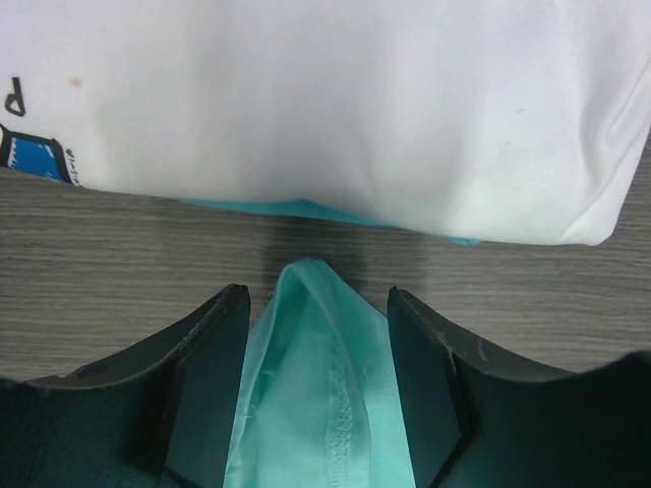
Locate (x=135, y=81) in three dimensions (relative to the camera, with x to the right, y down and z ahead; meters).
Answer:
(-0.053, -0.046, 0.111)

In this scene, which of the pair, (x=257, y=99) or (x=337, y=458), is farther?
(x=337, y=458)

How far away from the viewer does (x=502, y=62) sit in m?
0.124

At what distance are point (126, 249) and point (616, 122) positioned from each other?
0.192 m

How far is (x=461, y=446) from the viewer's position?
71 mm

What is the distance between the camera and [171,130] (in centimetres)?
11.6

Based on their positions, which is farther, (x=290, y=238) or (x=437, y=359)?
(x=290, y=238)

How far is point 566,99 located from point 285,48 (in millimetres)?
90

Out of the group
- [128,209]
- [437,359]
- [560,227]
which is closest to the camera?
[437,359]

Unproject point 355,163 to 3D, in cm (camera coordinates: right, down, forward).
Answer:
(0.9, -2.6, 12.5)

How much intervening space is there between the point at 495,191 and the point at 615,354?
113 mm

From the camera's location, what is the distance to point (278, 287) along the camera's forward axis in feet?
0.506

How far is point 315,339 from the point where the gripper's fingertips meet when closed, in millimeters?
19

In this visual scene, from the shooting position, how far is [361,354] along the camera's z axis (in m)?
0.162

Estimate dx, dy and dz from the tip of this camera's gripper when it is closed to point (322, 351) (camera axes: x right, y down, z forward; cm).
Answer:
(0.2, 2.2, 0.5)

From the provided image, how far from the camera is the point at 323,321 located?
0.508ft

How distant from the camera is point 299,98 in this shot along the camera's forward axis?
118 mm

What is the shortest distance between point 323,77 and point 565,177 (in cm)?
8.9

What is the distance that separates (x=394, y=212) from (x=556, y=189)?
5.8 cm

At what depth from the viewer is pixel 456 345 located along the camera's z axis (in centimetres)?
8.8

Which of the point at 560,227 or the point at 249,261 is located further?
the point at 249,261

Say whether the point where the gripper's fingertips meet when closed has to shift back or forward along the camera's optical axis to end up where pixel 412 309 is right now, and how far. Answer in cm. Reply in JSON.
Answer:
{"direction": "back", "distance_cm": 3.5}

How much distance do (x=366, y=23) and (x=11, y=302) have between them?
184 mm

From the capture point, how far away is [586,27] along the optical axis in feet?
0.402

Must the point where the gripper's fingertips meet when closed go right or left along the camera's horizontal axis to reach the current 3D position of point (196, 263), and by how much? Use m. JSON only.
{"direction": "left", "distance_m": 0.053}

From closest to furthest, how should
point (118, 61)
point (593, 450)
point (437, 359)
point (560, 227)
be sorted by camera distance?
point (593, 450)
point (437, 359)
point (118, 61)
point (560, 227)

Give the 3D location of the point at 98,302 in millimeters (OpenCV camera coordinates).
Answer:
(-100, 25, 174)
